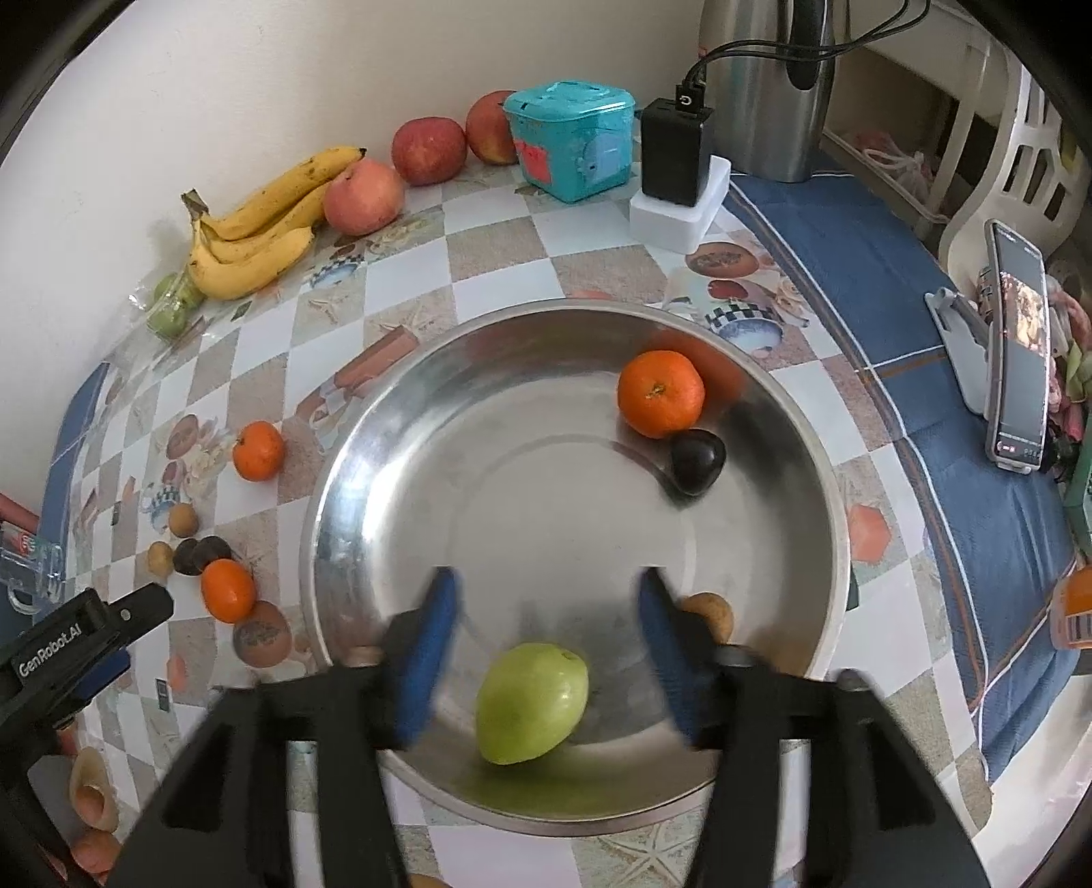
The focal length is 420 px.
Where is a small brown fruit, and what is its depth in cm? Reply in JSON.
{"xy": [707, 602], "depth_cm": 14.8}
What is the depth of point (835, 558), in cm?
13.3
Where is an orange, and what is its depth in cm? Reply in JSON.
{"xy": [661, 390], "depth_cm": 17.0}
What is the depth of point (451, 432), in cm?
21.2
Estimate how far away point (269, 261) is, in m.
0.286
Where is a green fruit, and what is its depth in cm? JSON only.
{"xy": [532, 698], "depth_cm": 13.1}
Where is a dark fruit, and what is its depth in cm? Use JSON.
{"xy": [699, 454], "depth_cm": 16.7}
